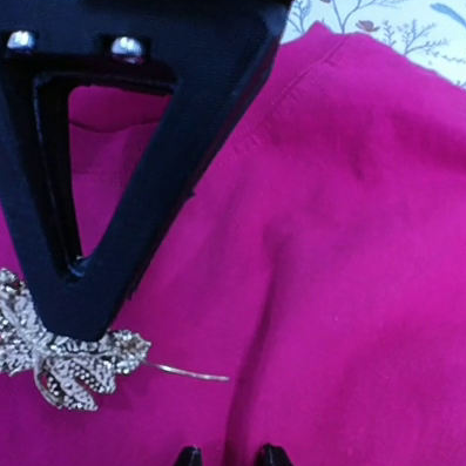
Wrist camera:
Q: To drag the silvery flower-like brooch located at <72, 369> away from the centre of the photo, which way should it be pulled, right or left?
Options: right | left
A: left
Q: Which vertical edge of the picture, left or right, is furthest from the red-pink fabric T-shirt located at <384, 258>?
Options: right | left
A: left
